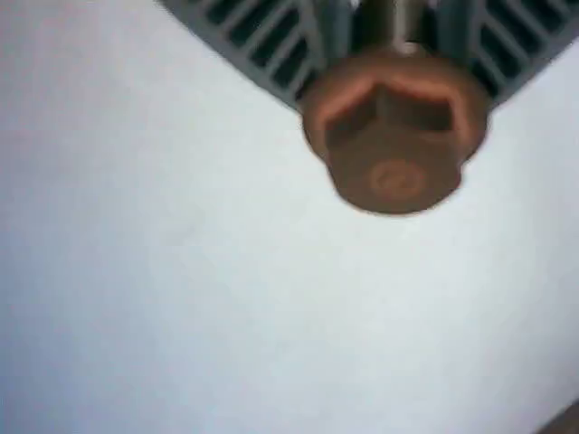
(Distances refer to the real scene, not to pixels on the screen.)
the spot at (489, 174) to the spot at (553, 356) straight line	11.9 cm
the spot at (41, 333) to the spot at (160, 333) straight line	6.1 cm
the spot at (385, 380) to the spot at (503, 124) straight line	14.5 cm
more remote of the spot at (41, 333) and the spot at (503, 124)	the spot at (41, 333)
